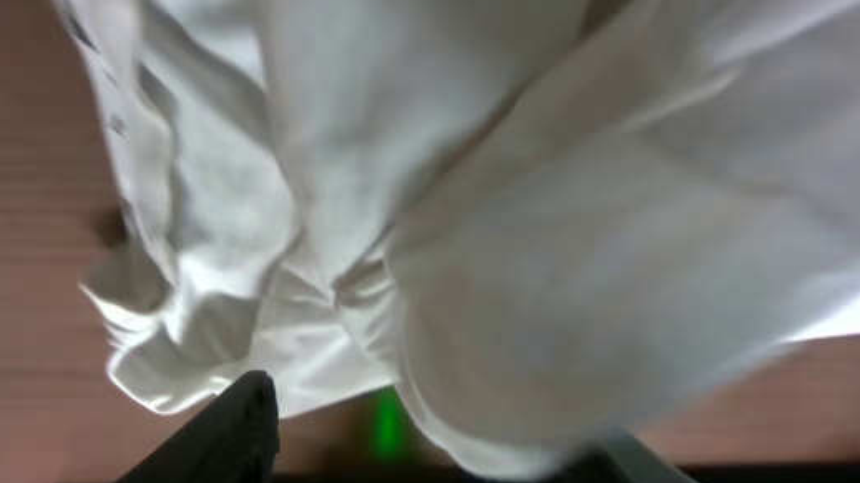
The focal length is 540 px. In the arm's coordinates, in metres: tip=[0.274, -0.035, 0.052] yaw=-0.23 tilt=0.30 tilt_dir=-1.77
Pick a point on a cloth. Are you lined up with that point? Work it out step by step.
Cloth: at (518, 140)
Where the gripper would land: (394, 205)
Offset right in the picture ≈ 0.029 m
Offset up in the picture ≈ 0.018 m
Picture right, in the arm's axes = (cos(yaw), sin(yaw)) = (cos(-0.23), sin(-0.23)) = (0.974, -0.228)
Picture up, in the arm's axes = (-sin(yaw), cos(yaw)) = (0.228, 0.974)
Move = offset right × picture right + offset up × picture up = 0.029 × (0.974, -0.228) + 0.018 × (0.228, 0.974) = (0.032, 0.011) m
Goal = tip + move = (0.274, -0.035) + (0.032, 0.011) = (0.306, -0.024) m
Distance to move = √(0.032² + 0.011²) = 0.034 m
Lined up (within 0.02 m)? 0.034 ≥ 0.02, so no
